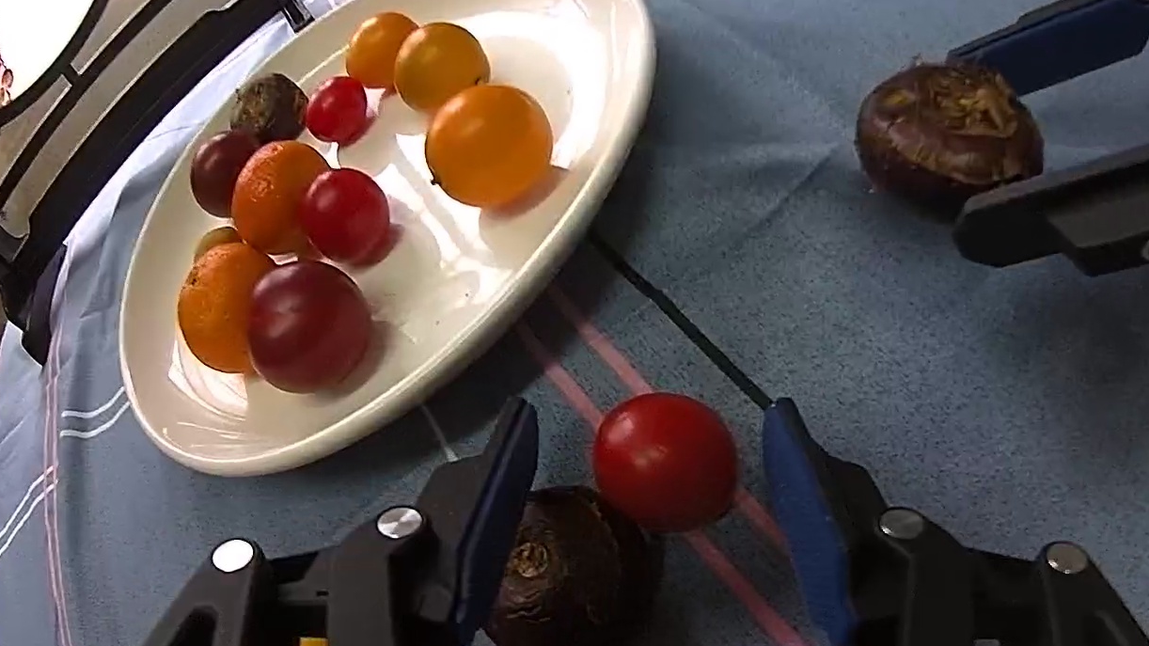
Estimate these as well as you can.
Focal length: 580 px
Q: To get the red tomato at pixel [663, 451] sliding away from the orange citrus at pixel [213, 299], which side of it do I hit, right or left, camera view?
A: Left.
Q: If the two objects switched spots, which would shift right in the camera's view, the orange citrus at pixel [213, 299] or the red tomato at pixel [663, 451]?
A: The orange citrus.
